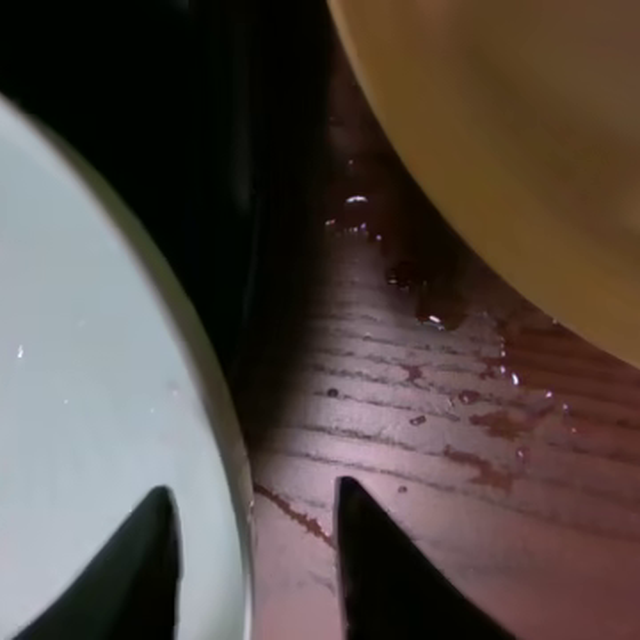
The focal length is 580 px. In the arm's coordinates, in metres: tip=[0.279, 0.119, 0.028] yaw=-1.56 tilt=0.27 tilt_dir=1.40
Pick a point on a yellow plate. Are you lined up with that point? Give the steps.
Yellow plate: at (598, 123)
Spot straight below the gripper: (290, 402)
Gap right in the picture ≈ 0.051 m
Gap up in the picture ≈ 0.062 m
Picture right, in the arm's axes = (cos(yaw), sin(yaw)) = (cos(-1.56), sin(-1.56)) = (0.011, -1.000)
Picture up, in the arm's axes = (-sin(yaw), cos(yaw)) = (1.000, 0.011)
Move = gap right × picture right + gap up × picture up = 0.051 × (0.011, -1.000) + 0.062 × (1.000, 0.011) = (0.063, -0.050) m
Goal = tip + move = (0.279, 0.119) + (0.063, -0.050) = (0.342, 0.069) m
Length of the move = √(0.063² + (-0.050)²) = 0.080 m
Lined up (within 0.02 m)? 0.080 ≥ 0.02, so no
